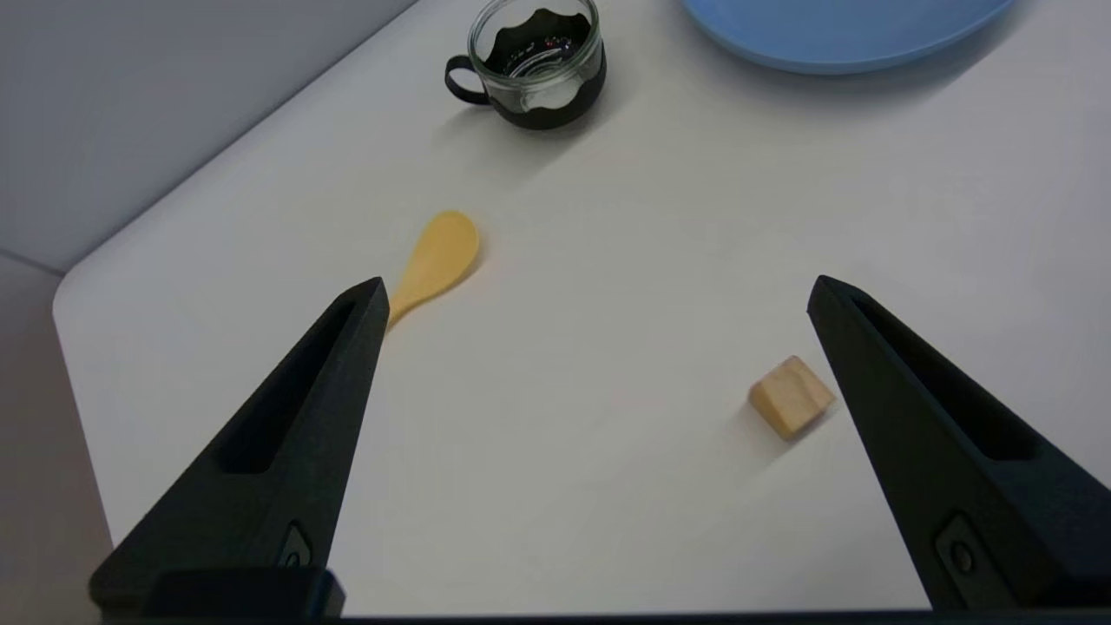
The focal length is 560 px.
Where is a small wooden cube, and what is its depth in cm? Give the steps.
Position in the image: (792, 398)
Opposite edges: (764, 419), (815, 376)
Span in pixels = sqrt((815 - 764)^2 + (419 - 376)^2) = 67 px
Physical span: about 2.9 cm
Distance = focal length * physical span / span in pixels = 560 * 2.9 / 67 = 24.2 cm
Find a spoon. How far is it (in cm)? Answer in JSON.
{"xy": [445, 250], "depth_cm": 32.7}
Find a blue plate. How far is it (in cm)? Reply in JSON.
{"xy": [796, 36], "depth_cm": 32.2}
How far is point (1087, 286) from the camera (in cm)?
24.5
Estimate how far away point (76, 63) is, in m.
0.334
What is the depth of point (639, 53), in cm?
35.2
